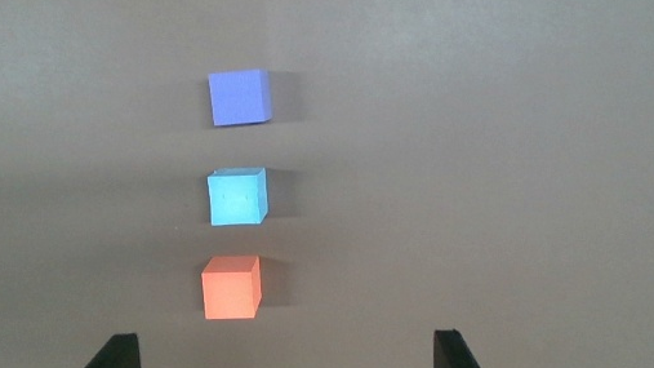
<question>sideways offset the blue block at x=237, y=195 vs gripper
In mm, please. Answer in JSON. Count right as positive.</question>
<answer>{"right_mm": -82}</answer>
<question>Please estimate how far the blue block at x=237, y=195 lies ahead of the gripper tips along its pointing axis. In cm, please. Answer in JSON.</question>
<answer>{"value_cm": 42.5}</answer>
